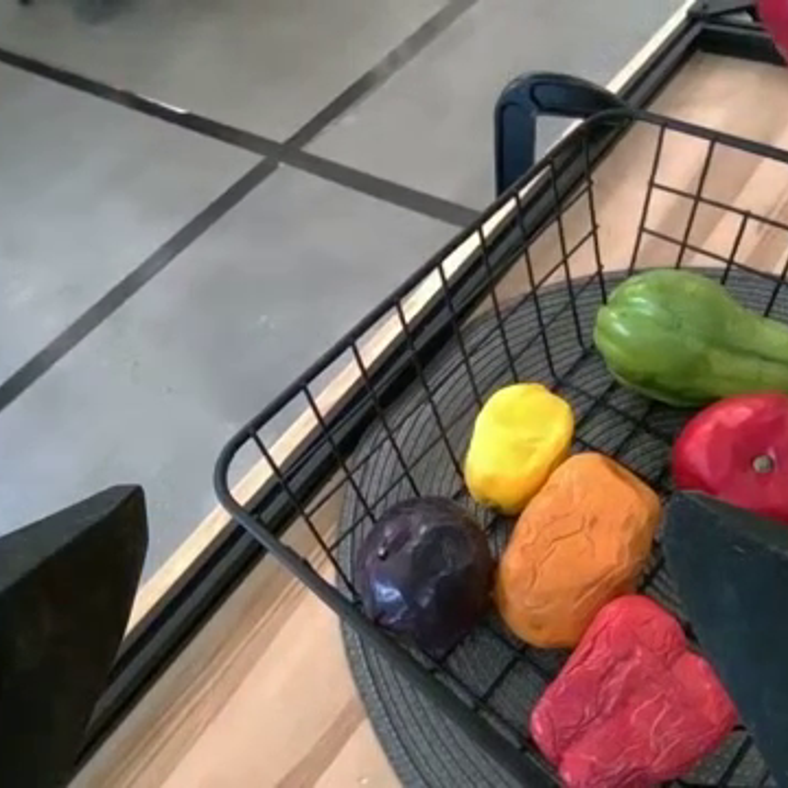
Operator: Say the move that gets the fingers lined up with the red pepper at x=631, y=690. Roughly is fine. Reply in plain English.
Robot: I'd say 9 cm to the right and 13 cm down.
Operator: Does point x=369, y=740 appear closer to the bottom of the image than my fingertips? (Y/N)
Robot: Y.
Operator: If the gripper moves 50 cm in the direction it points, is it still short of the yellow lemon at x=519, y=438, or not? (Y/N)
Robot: N
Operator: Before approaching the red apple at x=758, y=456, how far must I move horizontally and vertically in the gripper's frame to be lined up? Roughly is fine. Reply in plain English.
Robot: The in-plane displacement from the gripper axis to the red apple at x=758, y=456 amounts to 16 cm to the right and 7 cm down.
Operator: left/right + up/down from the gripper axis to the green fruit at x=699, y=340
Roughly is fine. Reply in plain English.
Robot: The sideways and vertical offset from the gripper's axis to the green fruit at x=699, y=340 is 15 cm to the right and 3 cm down.
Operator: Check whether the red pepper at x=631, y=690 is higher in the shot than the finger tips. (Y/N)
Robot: N.
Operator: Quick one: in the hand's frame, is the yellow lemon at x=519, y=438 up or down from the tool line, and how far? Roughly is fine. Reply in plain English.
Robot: The TCP, moving up or down in the gripper's own frame to center on the yellow lemon at x=519, y=438, needs to go 8 cm down.
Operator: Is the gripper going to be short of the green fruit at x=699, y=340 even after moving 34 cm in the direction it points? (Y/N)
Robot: N
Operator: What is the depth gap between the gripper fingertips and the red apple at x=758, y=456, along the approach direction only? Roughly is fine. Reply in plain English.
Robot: About 18 cm, forward only.
